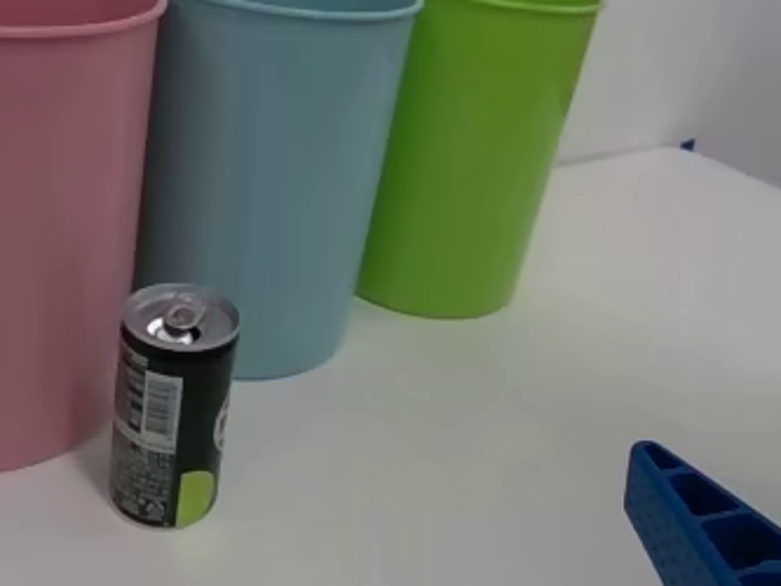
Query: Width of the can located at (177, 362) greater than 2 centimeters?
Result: yep
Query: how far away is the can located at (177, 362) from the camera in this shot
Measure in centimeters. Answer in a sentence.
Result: The camera is separated from the can located at (177, 362) by 38.9 centimeters.
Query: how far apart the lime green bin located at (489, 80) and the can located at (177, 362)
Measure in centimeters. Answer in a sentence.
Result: Between the lime green bin located at (489, 80) and the can located at (177, 362), the distance is 28.6 centimeters.
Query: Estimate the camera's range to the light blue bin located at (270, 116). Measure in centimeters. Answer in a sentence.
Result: The light blue bin located at (270, 116) lies at roughly 47.2 centimeters from the camera.
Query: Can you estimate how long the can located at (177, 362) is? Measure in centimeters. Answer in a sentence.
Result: End to end, the can located at (177, 362) spans about 11.3 centimeters.
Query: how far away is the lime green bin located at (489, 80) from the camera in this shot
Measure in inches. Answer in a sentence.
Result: From the lens, the lime green bin located at (489, 80) is about 22.3 inches away.
